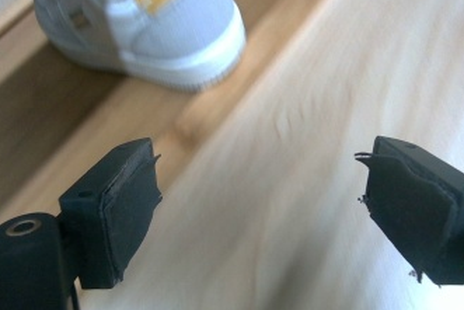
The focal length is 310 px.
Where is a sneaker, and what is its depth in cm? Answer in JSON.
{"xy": [167, 39], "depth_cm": 15.1}
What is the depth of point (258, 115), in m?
0.18
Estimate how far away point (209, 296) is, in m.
0.14
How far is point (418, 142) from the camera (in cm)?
15.7
